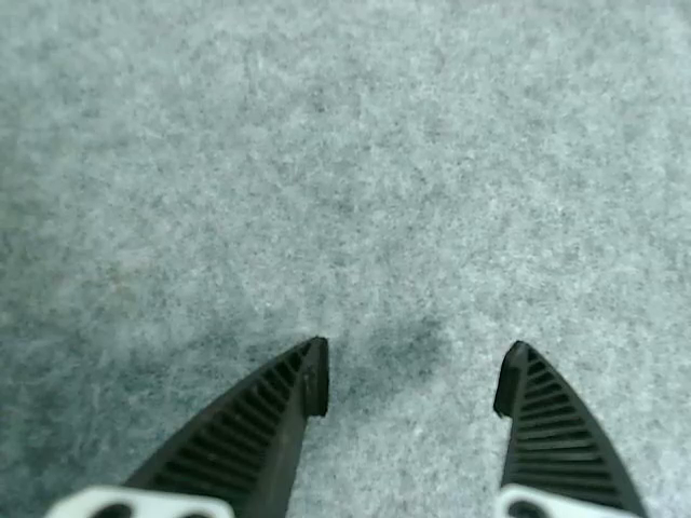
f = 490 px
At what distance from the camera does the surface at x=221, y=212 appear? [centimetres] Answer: The surface at x=221, y=212 has a depth from the camera of 14.3 cm.
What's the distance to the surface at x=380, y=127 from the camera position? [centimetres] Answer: From the viewpoint of this photo, the surface at x=380, y=127 is 15.9 cm away.
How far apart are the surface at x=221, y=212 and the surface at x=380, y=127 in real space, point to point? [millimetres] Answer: Between the surface at x=221, y=212 and the surface at x=380, y=127, the distance is 58 mm.
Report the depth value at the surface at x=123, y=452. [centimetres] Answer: From the viewpoint of this photo, the surface at x=123, y=452 is 12.3 cm away.
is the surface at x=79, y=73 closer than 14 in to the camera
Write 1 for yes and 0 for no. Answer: 1
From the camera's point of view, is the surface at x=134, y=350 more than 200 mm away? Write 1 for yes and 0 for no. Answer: 0
